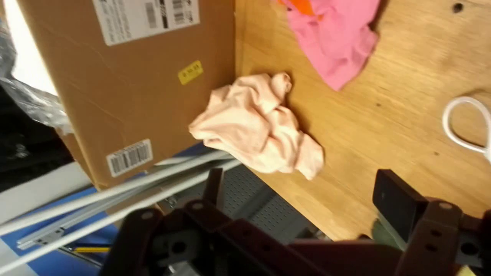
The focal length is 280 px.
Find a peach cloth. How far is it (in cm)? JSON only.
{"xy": [246, 125], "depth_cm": 48.5}
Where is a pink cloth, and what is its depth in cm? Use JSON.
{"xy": [336, 38], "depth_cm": 35.1}
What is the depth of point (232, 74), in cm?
58.0
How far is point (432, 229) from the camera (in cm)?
9.3
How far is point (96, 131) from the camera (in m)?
0.43
